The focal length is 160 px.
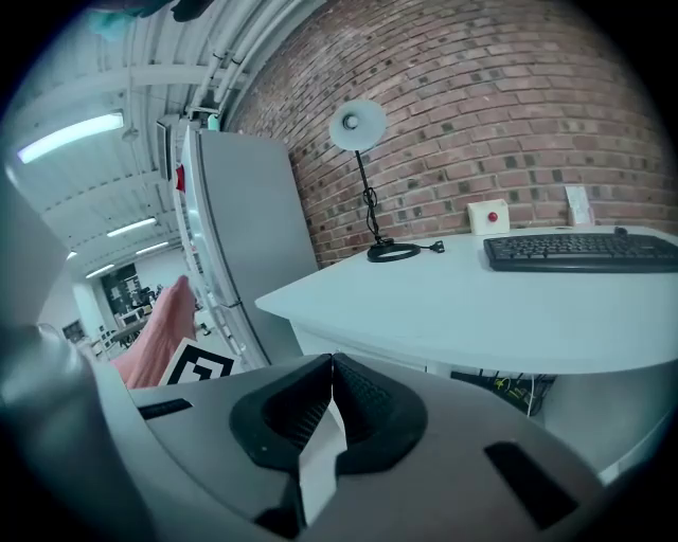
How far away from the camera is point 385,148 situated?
22.87 inches

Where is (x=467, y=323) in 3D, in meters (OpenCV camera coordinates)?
(0.109, 0.038, 0.110)

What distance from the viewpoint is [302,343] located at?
0.39m

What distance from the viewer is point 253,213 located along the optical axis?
68.2 cm

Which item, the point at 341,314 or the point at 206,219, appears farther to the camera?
the point at 206,219

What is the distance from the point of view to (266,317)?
0.71 m

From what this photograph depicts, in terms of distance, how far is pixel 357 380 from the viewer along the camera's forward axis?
0.08 metres

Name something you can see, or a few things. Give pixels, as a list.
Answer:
- lamp (357,126)
- red-button box (486,217)

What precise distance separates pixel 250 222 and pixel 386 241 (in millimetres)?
600

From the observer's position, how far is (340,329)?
6.55 inches

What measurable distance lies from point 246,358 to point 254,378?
3.424 ft

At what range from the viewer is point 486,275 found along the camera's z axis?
170 millimetres

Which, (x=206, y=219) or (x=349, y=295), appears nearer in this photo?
(x=349, y=295)

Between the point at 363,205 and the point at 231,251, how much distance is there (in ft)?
2.10

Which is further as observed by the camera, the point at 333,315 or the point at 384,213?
the point at 384,213

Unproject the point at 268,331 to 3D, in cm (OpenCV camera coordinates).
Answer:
(-32.7, 26.0, 71.6)

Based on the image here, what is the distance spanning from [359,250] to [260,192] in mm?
594

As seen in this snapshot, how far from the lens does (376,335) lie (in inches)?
5.41
